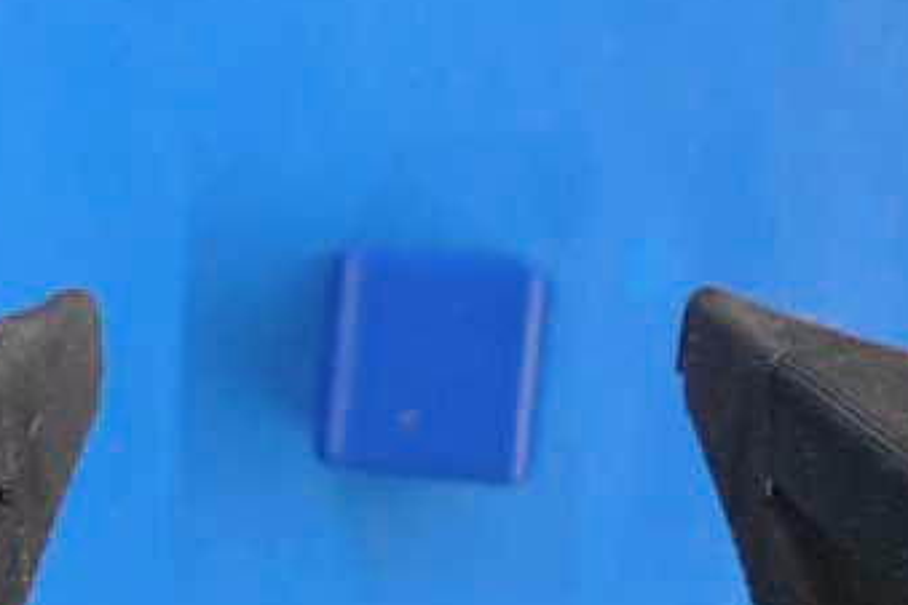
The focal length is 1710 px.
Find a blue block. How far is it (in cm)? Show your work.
Position in the image: (435, 365)
Edges: (421, 476), (440, 249)
Apparent size = √((440 − 421)² + (476 − 249)²) = 228 px
Actual size ≈ 4.1 cm
Distance = focal length × actual size / apparent size = 1710 × 4.1 / 228 = 30.7 cm
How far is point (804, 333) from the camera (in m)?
0.145
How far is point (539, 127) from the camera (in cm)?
34.6
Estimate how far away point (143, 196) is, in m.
0.344
